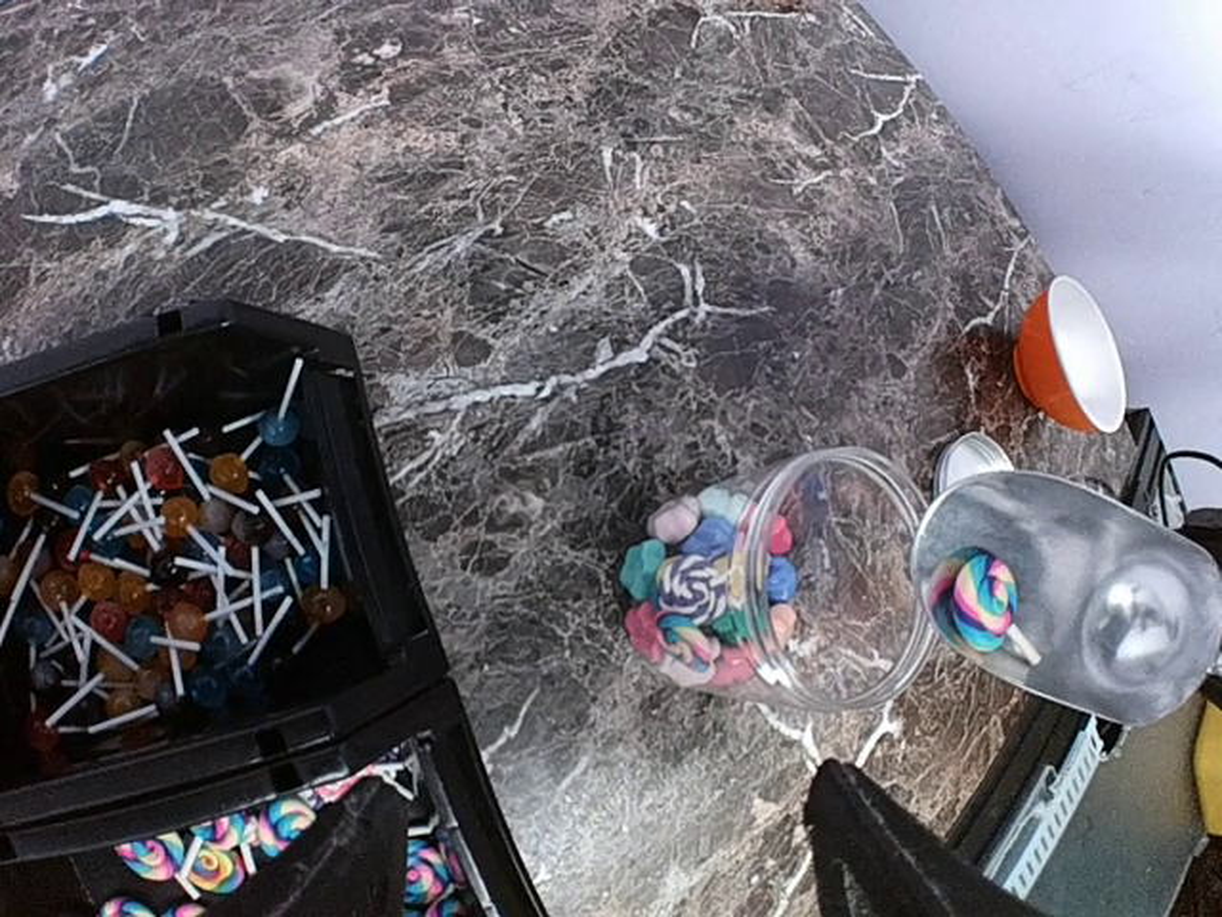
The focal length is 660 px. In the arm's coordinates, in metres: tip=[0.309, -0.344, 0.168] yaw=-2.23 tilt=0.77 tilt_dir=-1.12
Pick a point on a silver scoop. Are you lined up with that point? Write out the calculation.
Silver scoop: at (1117, 612)
Spot straight below the gripper: (463, 716)
Offset right in the image ≈ 0.178 m
Offset up in the image ≈ 0.020 m
Image right, in the arm's axes = (cos(yaw), sin(yaw)) = (cos(-2.23), sin(-2.23)) = (-0.612, -0.790)
Image up, in the arm's axes = (-sin(yaw), cos(yaw)) = (0.790, -0.612)
Move = offset right × image right + offset up × image up = 0.178 × (-0.612, -0.790) + 0.020 × (0.790, -0.612) = (-0.093, -0.153) m
Target = tip + move = (0.309, -0.344) + (-0.093, -0.153) = (0.216, -0.497) m
Distance to move = √((-0.093)² + (-0.153)²) = 0.179 m
Lined up (within 0.02 m)? 0.179 ≥ 0.02, so no
